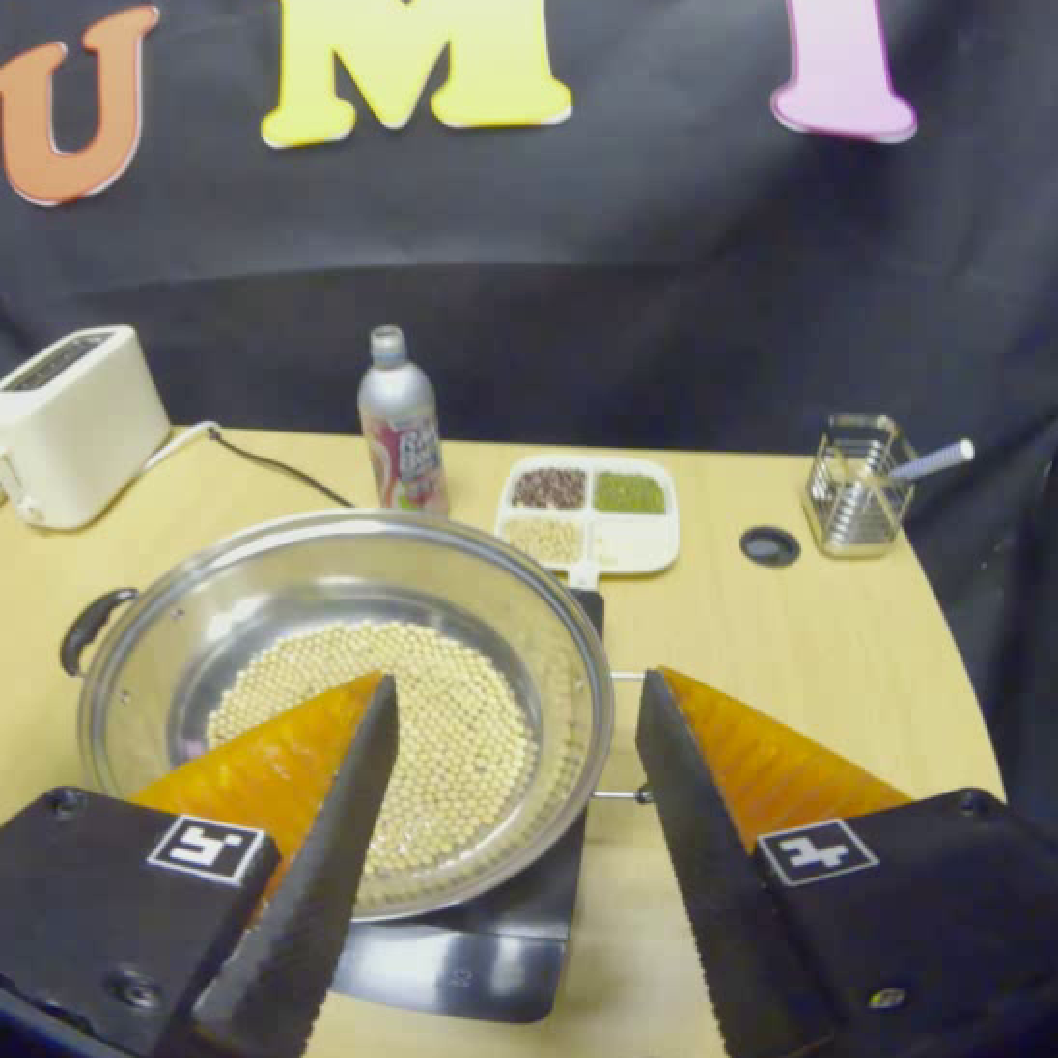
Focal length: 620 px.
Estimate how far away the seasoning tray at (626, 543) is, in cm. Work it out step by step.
Real span ≈ 16.0 cm
Opposite edges: (497, 521), (678, 521)
Apparent span = 678 − 497 = 181 px
Distance = focal length × real span ÷ apparent span = 620 × 16.0 ÷ 181 = 54.8 cm
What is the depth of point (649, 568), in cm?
47.9
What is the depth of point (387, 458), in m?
0.51
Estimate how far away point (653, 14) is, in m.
0.46
